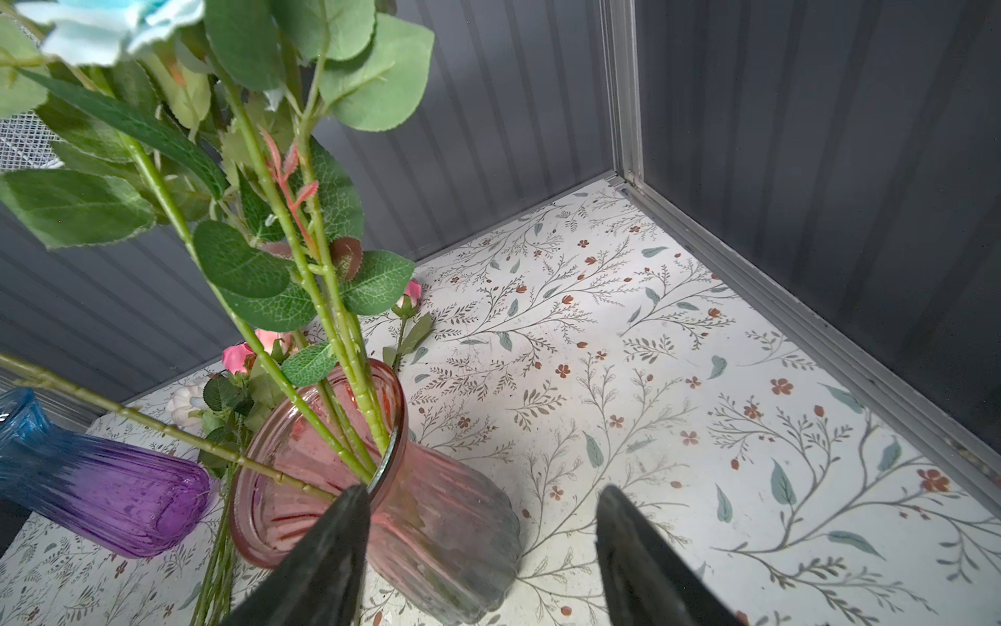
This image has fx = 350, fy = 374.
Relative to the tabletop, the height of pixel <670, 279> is 0.0 cm.
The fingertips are 25.1 cm off the tabletop.
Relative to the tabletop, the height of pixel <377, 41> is 33.8 cm.
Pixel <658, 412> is 0.0 cm above the tabletop.
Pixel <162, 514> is 4.4 cm above the tabletop.
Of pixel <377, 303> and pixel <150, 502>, pixel <150, 502> is lower.
